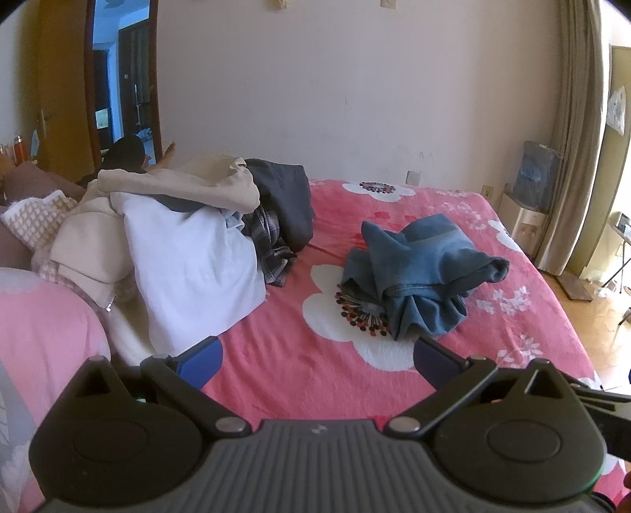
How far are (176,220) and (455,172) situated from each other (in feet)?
5.754

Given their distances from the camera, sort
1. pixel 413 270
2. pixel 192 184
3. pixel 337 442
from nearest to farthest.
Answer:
1. pixel 337 442
2. pixel 192 184
3. pixel 413 270

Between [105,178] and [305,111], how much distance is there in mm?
1478

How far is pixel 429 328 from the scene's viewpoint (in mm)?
456

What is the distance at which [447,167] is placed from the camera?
64.98 inches

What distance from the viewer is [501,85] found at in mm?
1255

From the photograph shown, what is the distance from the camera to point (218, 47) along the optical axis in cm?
130.6

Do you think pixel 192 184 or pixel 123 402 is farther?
pixel 192 184

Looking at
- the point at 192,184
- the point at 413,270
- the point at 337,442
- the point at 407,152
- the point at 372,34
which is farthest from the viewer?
the point at 407,152

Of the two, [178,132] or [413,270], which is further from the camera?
[178,132]

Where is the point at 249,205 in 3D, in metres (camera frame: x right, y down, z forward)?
(-0.106, -0.102, 0.435)

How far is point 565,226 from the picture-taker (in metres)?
1.314

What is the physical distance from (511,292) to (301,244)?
47.5 centimetres

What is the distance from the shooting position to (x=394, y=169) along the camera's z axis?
67.16 inches

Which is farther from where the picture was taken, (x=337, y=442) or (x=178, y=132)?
(x=178, y=132)

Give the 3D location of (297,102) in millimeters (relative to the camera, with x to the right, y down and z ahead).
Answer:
(-127, -976, 1507)

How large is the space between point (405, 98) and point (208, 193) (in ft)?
4.936

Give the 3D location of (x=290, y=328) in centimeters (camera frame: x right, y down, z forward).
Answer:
(-4.7, 8.8, 46.1)

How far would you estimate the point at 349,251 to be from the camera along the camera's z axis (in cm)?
63.9

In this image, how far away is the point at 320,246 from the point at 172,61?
1.712 metres

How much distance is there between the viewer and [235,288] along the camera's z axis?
44.5 cm

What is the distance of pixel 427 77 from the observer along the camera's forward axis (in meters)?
1.335

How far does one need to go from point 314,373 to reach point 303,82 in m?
1.599
